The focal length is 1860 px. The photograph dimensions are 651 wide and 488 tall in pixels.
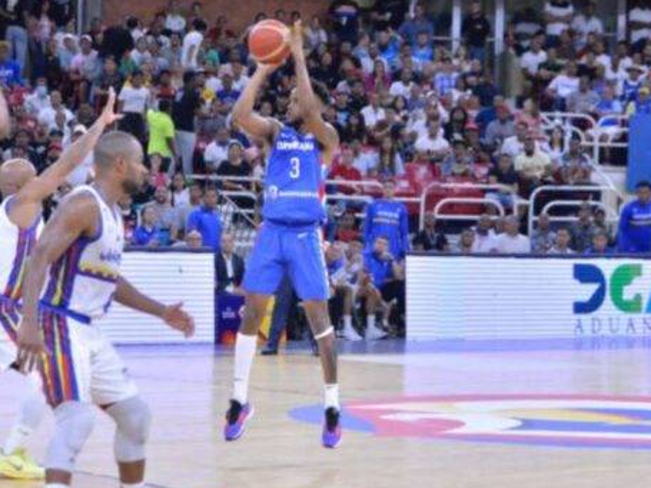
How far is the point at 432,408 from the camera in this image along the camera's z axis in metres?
15.1

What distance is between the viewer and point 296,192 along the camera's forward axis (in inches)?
503

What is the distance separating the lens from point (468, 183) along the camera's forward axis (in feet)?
87.0

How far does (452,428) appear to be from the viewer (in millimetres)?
13762

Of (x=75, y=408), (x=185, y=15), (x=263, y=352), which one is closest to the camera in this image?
(x=75, y=408)

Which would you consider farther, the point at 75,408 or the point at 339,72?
the point at 339,72

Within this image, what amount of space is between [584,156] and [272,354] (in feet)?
30.4

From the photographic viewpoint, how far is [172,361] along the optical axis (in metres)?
19.2

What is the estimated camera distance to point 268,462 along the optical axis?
1169cm

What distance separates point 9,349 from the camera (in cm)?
1111

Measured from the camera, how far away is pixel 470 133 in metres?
27.7

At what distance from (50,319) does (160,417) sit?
5666 millimetres

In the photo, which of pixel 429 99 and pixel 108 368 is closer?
pixel 108 368

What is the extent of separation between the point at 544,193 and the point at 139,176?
19218 mm

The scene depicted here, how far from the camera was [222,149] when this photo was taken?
25.2 m

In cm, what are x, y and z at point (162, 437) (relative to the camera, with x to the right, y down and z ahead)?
(-112, 133, 1278)

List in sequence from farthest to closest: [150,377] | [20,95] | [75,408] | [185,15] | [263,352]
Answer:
[185,15] > [20,95] > [263,352] > [150,377] > [75,408]

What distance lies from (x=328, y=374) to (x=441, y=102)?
16.7m

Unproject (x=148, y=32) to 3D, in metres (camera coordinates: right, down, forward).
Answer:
(-2.76, -3.30, 28.86)

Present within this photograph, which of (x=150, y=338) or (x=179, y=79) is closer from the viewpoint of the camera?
(x=150, y=338)

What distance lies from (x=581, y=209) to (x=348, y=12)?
7363 millimetres

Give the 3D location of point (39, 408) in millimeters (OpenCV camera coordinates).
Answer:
(-1637, 941, 10621)

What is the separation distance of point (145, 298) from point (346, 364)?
35.4ft
